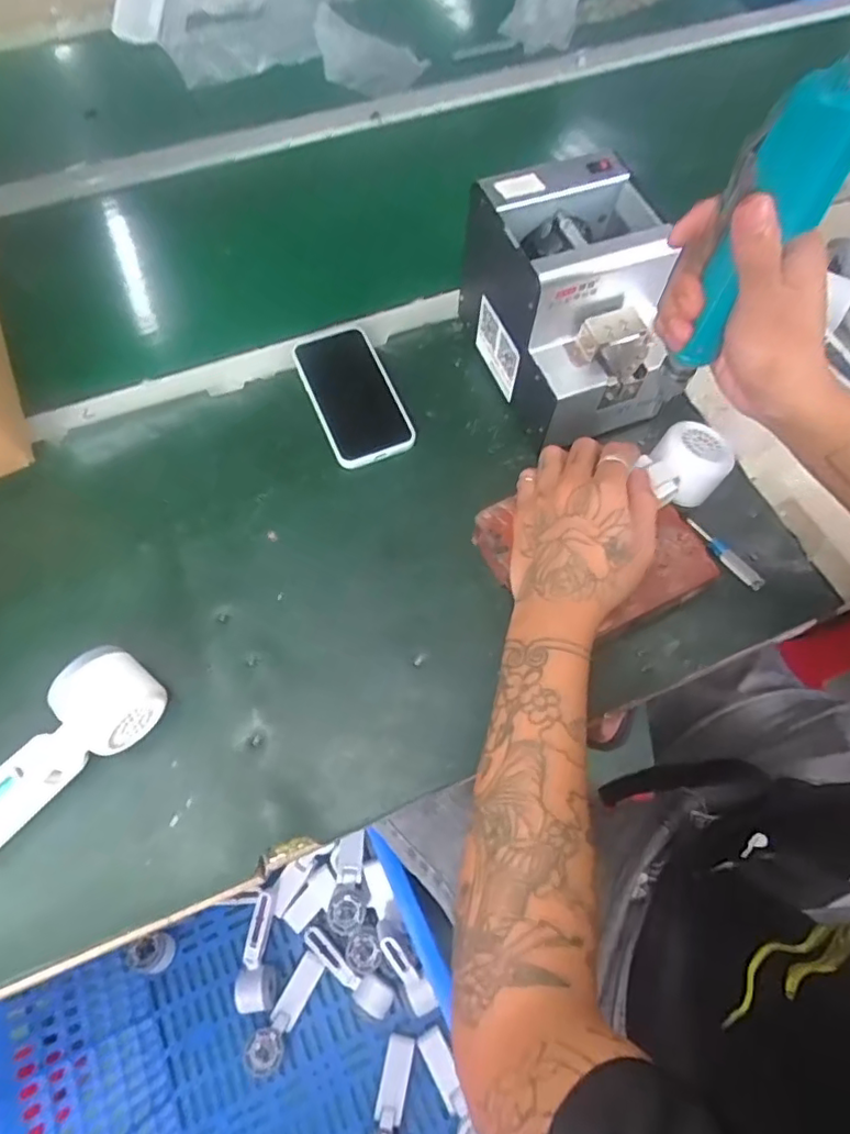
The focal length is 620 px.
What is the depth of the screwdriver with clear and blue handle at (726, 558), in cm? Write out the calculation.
Endpoints: (687, 519), (761, 588)
True size ≈ 8.4 cm
Apparent size = √((761 - 687)² + (588 - 519)²) = 101 px
Distance = focal length · true size / apparent size = 620 · 8.4 / 101 = 51.6 cm
